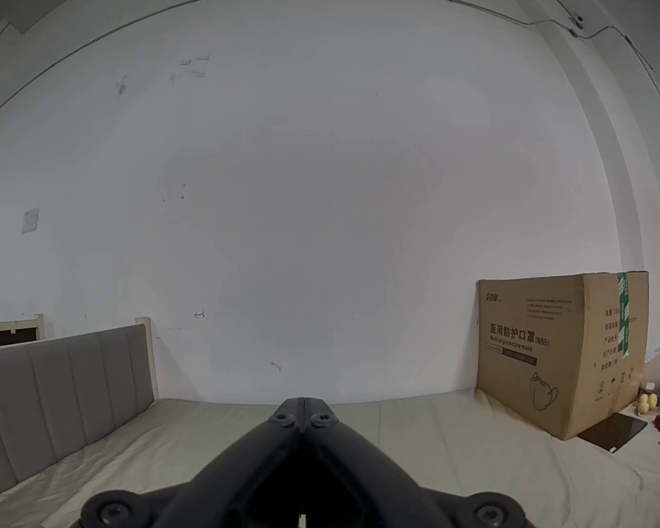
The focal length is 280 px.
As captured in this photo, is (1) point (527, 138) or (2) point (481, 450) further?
(1) point (527, 138)

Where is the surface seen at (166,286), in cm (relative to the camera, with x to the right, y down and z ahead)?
(-73.2, 9.5, 108.5)

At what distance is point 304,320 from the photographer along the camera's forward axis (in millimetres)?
1099

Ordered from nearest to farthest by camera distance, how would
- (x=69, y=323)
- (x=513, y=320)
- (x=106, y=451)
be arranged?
1. (x=106, y=451)
2. (x=513, y=320)
3. (x=69, y=323)

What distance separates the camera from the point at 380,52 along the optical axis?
1.25 m

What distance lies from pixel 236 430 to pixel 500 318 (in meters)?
1.09

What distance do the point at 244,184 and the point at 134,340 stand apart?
0.83 metres

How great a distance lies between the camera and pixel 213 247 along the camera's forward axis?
1.11 m

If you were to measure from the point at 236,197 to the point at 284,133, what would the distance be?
377 millimetres

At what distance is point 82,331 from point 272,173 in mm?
1307

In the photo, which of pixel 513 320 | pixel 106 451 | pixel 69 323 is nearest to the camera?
pixel 106 451

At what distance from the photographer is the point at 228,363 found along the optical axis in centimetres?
106.7

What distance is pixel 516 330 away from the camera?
0.87m

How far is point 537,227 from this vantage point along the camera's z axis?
3.873 feet

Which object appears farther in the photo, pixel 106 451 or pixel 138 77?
pixel 138 77

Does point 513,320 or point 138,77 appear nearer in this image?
point 513,320

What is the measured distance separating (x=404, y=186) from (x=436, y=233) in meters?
0.25

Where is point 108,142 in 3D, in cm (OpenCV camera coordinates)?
(-125.4, -73.9, 113.7)

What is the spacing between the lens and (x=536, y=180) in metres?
1.20

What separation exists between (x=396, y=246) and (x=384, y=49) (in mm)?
1161

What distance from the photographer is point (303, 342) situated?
3.575 ft

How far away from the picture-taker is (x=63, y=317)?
1.02 metres

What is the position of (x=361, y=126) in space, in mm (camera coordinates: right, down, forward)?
(156, -650, 1194)
